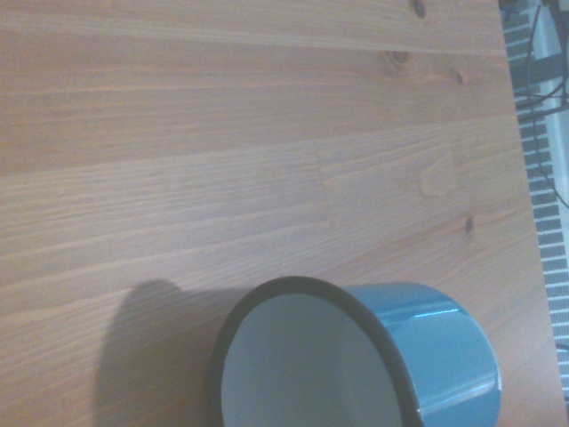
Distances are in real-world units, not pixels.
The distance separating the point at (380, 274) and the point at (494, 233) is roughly 13.8 cm.
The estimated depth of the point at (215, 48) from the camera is 22.7 cm.
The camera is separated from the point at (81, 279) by 17.9 cm.
